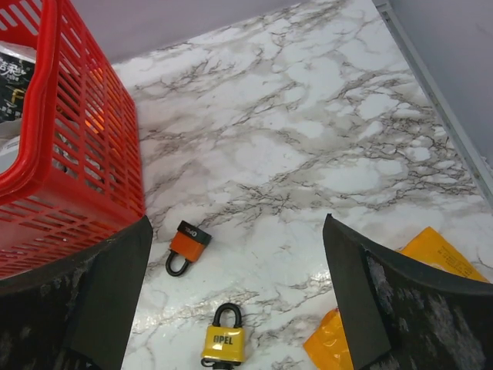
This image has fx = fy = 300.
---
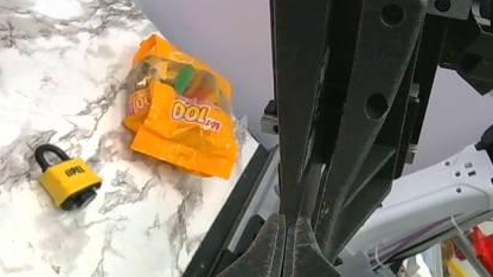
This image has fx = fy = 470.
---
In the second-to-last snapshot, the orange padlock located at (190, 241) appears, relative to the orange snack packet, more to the left.
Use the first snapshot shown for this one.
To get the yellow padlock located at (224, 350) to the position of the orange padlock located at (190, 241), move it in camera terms 5.0cm left, 11.0cm up and 6.9cm forward.
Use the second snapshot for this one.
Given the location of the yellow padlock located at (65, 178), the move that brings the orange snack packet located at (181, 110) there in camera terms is 7.4cm left, 8.1cm down and 13.8cm back.
